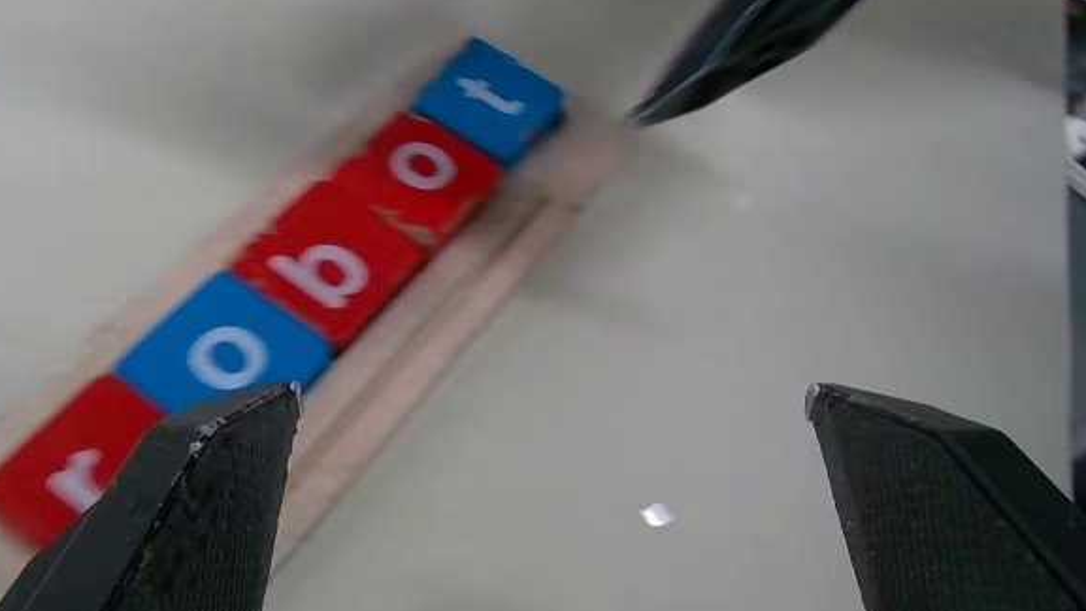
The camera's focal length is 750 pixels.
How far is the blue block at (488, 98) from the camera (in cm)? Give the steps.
True size ≈ 3.2 cm
Edge pixels: (442, 72), (543, 131)
Size in the image = √((543 - 442)² + (131 - 72)²) = 117 px
Distance from the camera = focal length × true size / size in the image = 750 × 3.2 / 117 = 20.5 cm
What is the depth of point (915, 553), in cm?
7.8
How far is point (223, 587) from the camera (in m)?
0.075
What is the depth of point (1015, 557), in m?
0.063
